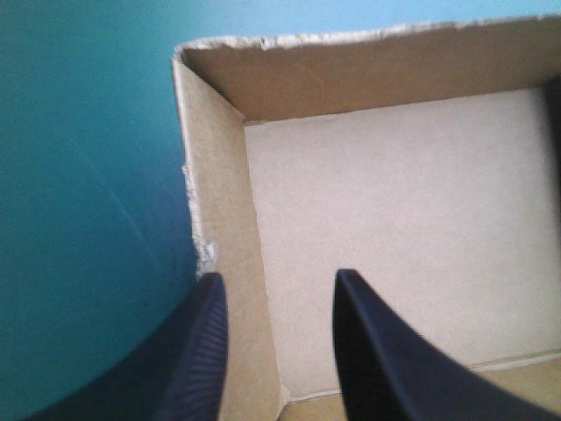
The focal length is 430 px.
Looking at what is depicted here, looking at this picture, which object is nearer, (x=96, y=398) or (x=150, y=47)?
(x=96, y=398)

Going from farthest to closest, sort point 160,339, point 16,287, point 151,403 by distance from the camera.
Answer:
point 16,287 > point 160,339 > point 151,403

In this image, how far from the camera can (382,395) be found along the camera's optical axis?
0.236 ft

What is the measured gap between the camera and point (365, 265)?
279 millimetres

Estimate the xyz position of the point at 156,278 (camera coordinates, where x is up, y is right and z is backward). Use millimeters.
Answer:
(-56, -75, -272)

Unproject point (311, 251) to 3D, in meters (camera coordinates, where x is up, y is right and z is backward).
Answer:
(-0.040, 0.022, -0.276)

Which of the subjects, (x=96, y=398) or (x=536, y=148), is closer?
(x=96, y=398)

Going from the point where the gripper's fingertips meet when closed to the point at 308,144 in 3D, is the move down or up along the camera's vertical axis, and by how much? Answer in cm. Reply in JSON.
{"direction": "up", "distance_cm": 6.0}

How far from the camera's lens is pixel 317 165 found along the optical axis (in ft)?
0.913

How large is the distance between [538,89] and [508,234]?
99 millimetres

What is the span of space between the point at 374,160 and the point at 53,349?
0.230 meters

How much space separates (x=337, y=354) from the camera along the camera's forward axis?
0.364 feet

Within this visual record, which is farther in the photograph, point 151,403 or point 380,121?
point 380,121

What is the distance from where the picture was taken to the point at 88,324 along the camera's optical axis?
267mm

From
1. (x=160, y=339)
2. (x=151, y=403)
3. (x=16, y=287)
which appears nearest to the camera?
(x=151, y=403)

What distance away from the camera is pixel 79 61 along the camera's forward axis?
0.913ft

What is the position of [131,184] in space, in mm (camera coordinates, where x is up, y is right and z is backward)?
(3, -92, -275)

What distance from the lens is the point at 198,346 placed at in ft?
0.270

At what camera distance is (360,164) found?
0.282 metres

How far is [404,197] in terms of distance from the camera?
0.285m

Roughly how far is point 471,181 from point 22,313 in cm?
29.2

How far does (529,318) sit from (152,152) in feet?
0.855

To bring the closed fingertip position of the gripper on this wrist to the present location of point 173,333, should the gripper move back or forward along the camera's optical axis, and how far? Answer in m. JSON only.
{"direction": "back", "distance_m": 0.036}

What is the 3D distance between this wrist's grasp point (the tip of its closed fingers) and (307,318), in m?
0.158

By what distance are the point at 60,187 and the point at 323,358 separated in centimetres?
19.3

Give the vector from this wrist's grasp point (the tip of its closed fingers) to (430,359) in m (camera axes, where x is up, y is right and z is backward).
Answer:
(0.002, 0.025, 0.045)

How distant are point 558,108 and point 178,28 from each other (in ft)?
0.837
